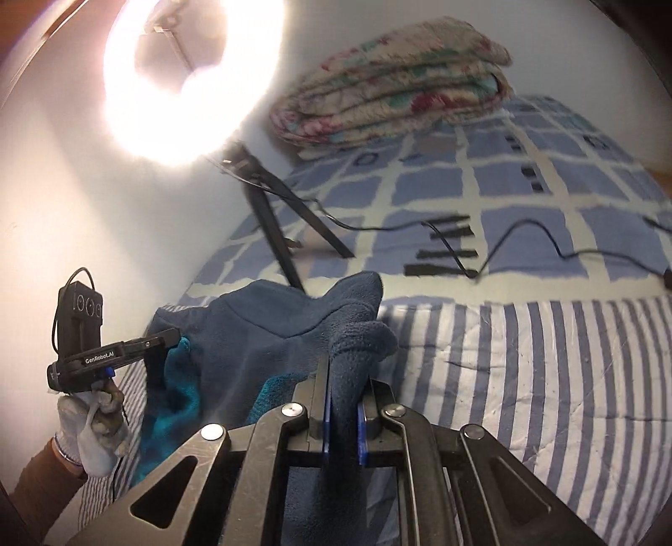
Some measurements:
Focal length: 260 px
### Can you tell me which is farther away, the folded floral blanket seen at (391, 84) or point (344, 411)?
The folded floral blanket seen at (391, 84).

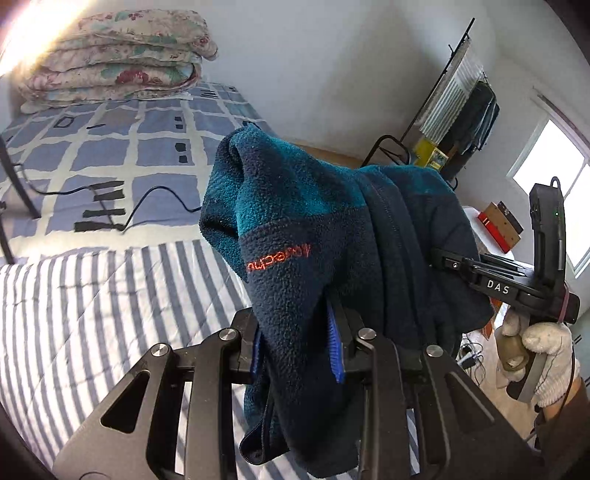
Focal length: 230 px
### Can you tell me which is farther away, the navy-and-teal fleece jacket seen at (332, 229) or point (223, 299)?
Point (223, 299).

